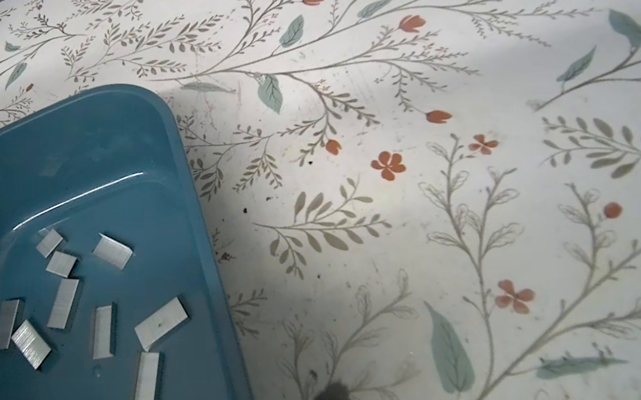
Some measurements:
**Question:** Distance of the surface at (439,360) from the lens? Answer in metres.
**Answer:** Maybe 0.206 metres.

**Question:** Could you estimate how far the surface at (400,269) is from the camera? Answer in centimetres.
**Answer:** The surface at (400,269) sits about 22.5 centimetres away.

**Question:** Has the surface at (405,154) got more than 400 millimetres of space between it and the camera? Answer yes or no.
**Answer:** no

